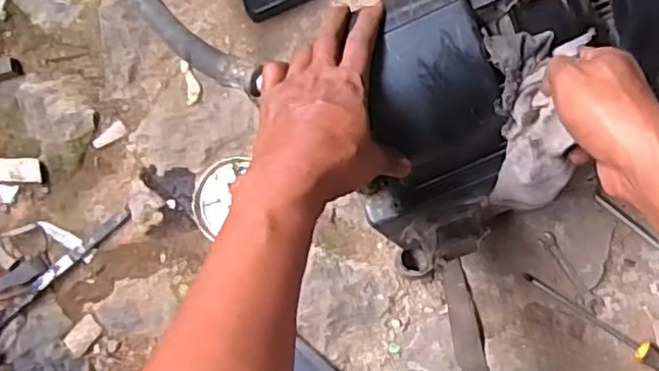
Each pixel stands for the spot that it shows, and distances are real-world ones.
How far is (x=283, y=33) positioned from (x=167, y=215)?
0.847 feet

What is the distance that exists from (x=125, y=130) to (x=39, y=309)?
243 millimetres

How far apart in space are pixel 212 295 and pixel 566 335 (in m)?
0.502

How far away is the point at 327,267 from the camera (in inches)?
29.96

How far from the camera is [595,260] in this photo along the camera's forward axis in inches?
27.28

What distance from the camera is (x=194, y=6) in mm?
829

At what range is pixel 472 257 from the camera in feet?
2.415

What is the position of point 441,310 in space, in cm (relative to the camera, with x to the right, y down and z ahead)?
(13.0, 14.2, 73.5)

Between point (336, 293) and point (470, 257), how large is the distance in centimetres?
15.8

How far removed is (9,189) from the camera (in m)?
0.884

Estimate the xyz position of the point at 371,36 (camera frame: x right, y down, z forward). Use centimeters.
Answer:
(3.4, -10.8, 48.0)

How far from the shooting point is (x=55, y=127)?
0.854 m

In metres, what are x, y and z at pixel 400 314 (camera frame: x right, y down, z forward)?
(0.085, 0.149, 0.752)

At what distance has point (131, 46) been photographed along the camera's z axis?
83.1 cm

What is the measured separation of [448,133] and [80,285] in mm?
541

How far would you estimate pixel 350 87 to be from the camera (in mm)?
455

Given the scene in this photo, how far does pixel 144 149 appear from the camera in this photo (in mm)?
836

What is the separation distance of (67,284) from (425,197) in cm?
50.1
